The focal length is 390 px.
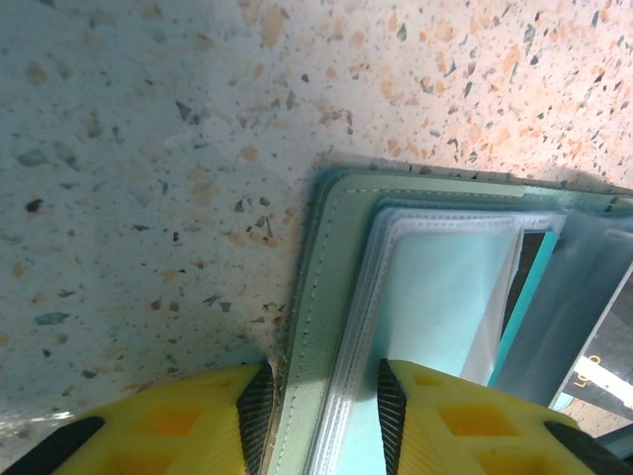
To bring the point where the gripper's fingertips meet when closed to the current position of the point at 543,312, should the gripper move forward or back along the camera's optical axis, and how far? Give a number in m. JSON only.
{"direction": "forward", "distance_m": 0.023}

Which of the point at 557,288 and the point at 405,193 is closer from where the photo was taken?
the point at 405,193

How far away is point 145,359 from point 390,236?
55 millimetres

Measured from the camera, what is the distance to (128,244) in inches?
2.52

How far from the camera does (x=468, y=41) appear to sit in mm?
75

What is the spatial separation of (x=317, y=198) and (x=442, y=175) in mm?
31

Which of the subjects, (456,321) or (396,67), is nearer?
(396,67)

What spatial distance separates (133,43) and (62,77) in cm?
1.0

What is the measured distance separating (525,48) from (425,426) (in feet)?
0.259

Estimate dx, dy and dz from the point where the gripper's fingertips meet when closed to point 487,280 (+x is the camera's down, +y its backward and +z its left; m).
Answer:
(-0.023, -0.007, -0.043)

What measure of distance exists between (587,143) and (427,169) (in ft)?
0.186

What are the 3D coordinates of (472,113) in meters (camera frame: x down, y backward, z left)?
(-0.027, -0.084, -0.034)

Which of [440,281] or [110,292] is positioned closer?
[110,292]

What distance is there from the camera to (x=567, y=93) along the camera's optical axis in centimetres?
9.4

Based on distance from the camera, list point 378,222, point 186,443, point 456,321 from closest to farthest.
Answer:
point 186,443, point 378,222, point 456,321

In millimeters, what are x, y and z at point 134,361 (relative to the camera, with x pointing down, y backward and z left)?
(24, -74, 35)

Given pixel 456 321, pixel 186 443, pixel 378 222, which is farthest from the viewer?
pixel 456 321

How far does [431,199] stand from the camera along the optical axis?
0.087 m

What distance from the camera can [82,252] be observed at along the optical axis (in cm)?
6.1

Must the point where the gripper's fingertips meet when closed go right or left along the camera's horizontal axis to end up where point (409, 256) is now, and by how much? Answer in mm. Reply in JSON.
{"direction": "right", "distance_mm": 19}

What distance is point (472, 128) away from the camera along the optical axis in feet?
0.281

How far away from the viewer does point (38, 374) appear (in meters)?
0.067

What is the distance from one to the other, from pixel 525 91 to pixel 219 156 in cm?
7.2

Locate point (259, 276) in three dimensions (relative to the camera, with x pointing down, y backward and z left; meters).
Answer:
(0.008, -0.078, 0.012)

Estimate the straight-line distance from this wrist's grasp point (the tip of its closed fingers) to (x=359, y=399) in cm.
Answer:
1.4

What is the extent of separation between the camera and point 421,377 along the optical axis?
0.078 metres

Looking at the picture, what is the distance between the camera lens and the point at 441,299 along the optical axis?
95 mm
